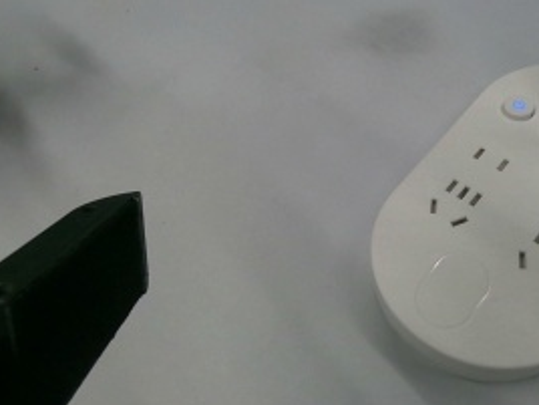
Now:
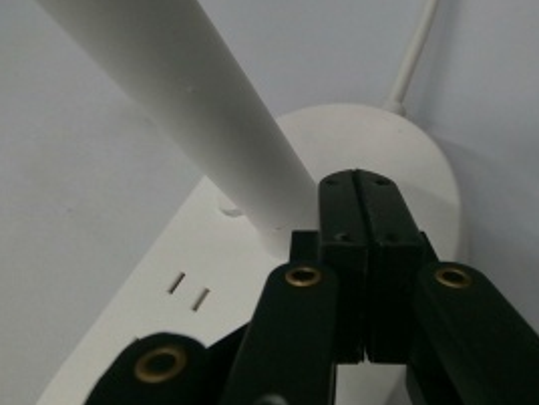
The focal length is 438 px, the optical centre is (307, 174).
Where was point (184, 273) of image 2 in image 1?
[483, 148]
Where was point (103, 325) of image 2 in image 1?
[422, 169]
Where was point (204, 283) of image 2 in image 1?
[503, 156]
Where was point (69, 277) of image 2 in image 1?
[324, 145]
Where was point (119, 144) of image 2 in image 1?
[351, 58]
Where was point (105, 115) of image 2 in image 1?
[330, 34]
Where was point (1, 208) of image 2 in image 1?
[235, 86]
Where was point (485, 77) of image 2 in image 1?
out of view
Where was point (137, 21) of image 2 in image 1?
out of view
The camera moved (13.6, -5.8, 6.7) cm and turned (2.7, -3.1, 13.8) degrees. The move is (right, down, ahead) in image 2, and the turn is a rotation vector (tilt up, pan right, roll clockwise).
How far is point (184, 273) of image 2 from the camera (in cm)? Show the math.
Match in image 1: (483, 148)
Lens distortion: small
With the camera's turn undone = (483, 148) rotated by (-2.7, 3.1, -13.8) degrees = (501, 123)
Parallax in x = 501 - 184 = 317 px
Pixels from centre = 501 - 307 = 194 px
Depth = (focal length · move right - pixels from centre · move ahead) / parallax = (438 · 13.6 - 194 · 6.7) / 317 = (5956.8 - 1299.8) / 317 = 4657 / 317 = 14.7 cm
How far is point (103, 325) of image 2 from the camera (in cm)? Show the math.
Match in image 1: (422, 169)
Lens distortion: small
With the camera's turn undone = (422, 169) rotated by (-2.7, 3.1, -13.8) degrees = (445, 159)
Parallax in x = 445 - 103 = 342 px
Pixels from centre = 445 - 307 = 138 px
Depth = (focal length · move right - pixels from centre · move ahead) / parallax = (438 · 13.6 - 138 · 6.7) / 342 = (5956.8 - 924.6) / 342 = 5032.2 / 342 = 14.7 cm
